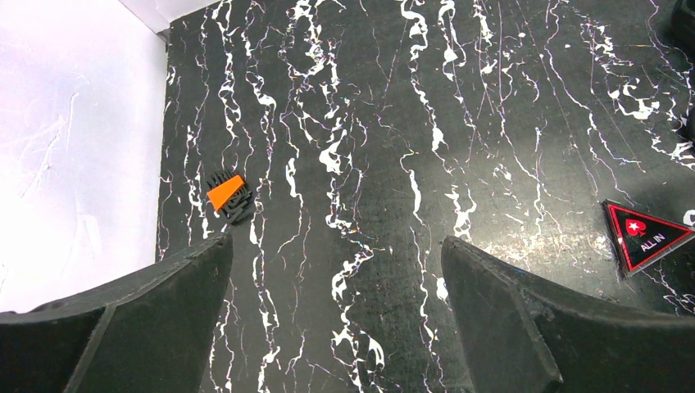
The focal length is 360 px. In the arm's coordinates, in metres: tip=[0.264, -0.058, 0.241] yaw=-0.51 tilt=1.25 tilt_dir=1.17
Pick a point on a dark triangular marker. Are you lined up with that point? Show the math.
Dark triangular marker: at (647, 237)
Where the gripper would land if lowered straight down: (407, 293)
Error right in the picture ~ 0.208 m
Error up in the picture ~ 0.040 m
Picture right, in the arm's axes = (cos(yaw), sin(yaw)) = (cos(-0.51), sin(-0.51)) = (0.873, -0.488)
Picture up, in the arm's axes = (-sin(yaw), cos(yaw)) = (0.488, 0.873)
Move = error right * picture right + error up * picture up = 0.208 * (0.873, -0.488) + 0.040 * (0.488, 0.873) = (0.201, -0.067) m
Goal = tip + move = (0.264, -0.058) + (0.201, -0.067) = (0.465, -0.125) m
Length of the move = sqrt(0.201**2 + (-0.067)**2) = 0.212 m
Lined up (within 0.02 m)? 0.212 >= 0.02, so no
